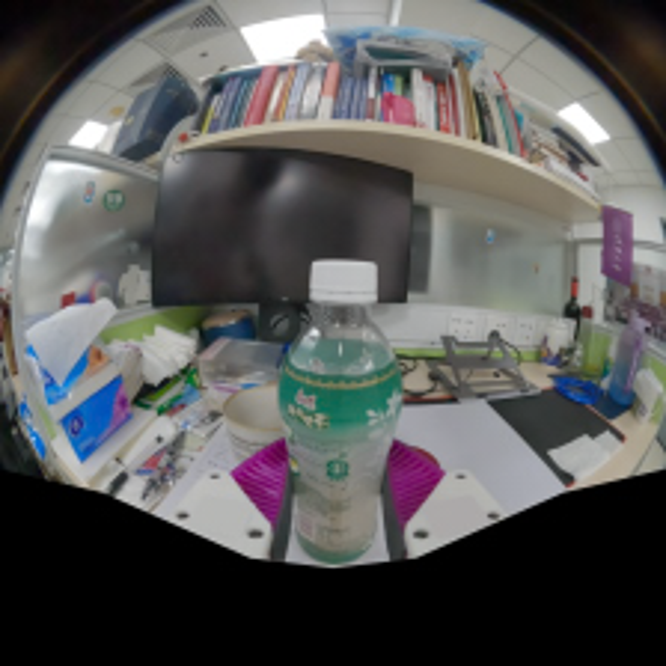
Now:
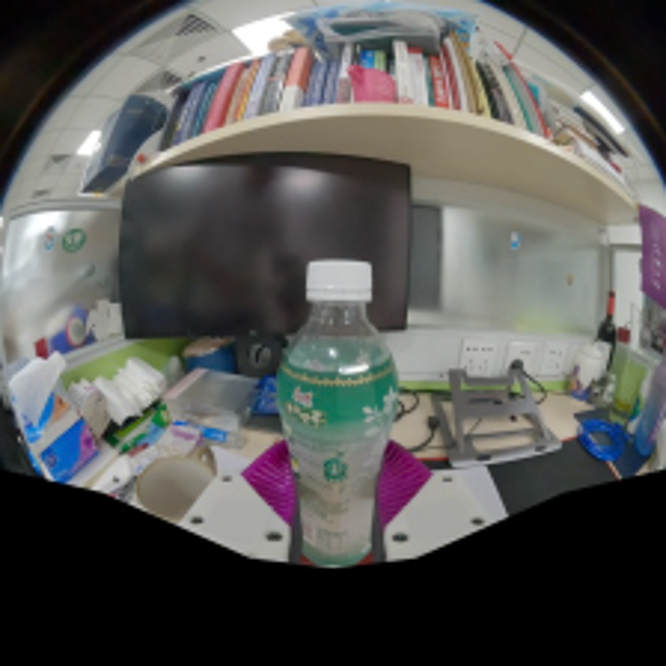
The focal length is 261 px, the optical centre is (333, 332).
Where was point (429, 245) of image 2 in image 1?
[421, 237]
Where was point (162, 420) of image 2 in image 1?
[195, 383]
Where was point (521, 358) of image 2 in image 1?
[498, 329]
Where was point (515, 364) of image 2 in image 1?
[493, 333]
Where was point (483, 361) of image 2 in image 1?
[466, 331]
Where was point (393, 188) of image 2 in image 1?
[399, 191]
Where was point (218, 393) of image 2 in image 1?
[252, 354]
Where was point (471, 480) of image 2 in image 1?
[477, 409]
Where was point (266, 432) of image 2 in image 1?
hidden
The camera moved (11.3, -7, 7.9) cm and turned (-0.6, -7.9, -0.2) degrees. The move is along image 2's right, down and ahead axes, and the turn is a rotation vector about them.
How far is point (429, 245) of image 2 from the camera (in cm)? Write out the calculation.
In image 1: (421, 237)
Lens distortion: too large to triangulate
Estimated depth ≈ 51.4 cm
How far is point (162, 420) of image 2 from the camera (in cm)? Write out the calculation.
In image 1: (195, 383)
Lens distortion: too large to triangulate
Estimated depth ≈ 36.5 cm
